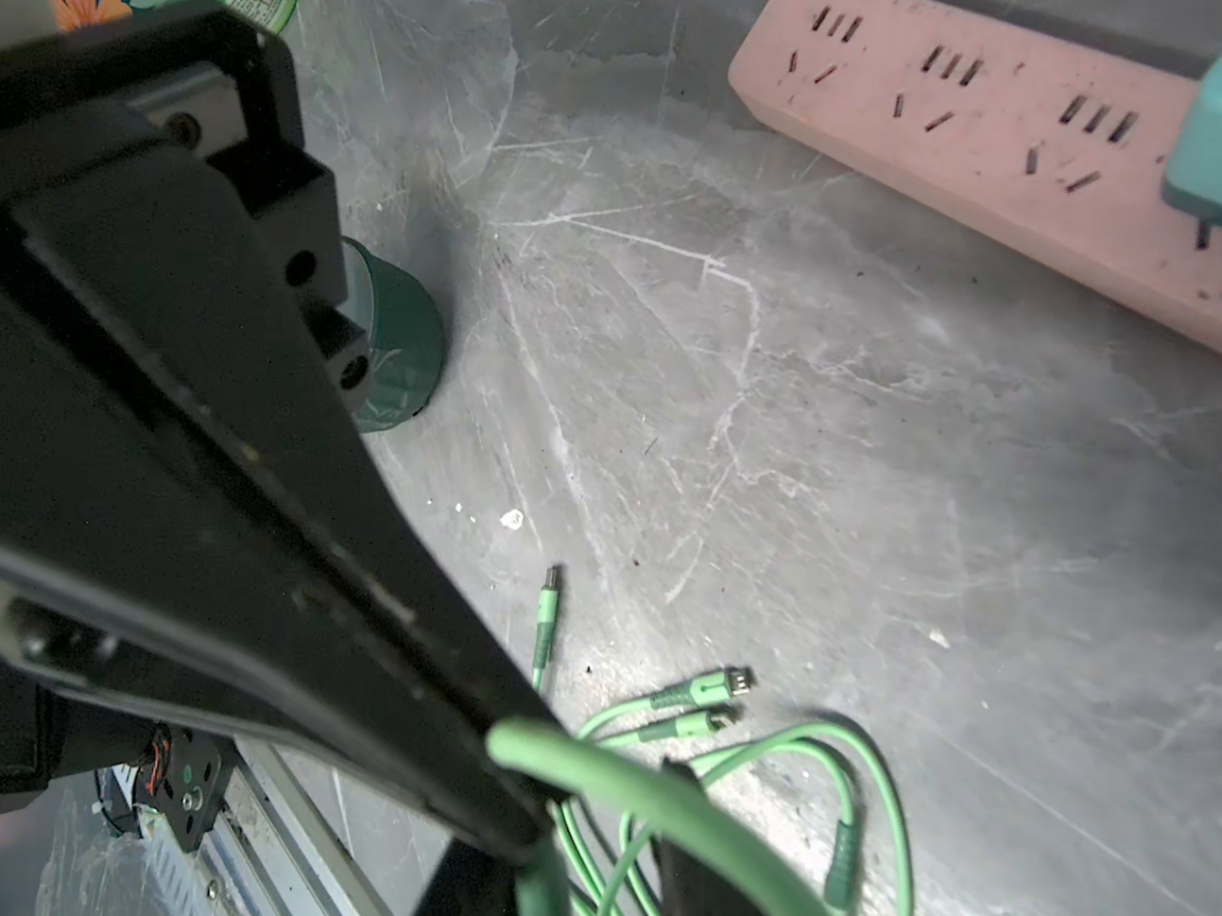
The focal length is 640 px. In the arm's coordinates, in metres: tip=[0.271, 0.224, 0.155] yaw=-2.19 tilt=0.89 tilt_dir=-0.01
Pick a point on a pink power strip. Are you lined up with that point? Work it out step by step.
Pink power strip: pixel (1022, 129)
Going straight down, the gripper lands at: (827, 693)
Offset right in the picture ≈ 0.071 m
Offset up in the picture ≈ 0.147 m
Picture right, in the arm's axes = (cos(yaw), sin(yaw)) = (cos(-2.19), sin(-2.19)) = (-0.580, -0.814)
Picture up, in the arm's axes = (-sin(yaw), cos(yaw)) = (0.814, -0.580)
Move = offset right × picture right + offset up × picture up = 0.071 × (-0.580, -0.814) + 0.147 × (0.814, -0.580) = (0.078, -0.143) m
New position = tip + move = (0.271, 0.224) + (0.078, -0.143) = (0.349, 0.081) m
Distance to move = √(0.078² + (-0.143)²) = 0.163 m
Lined up (within 0.02 m)? 0.163 ≥ 0.02, so no
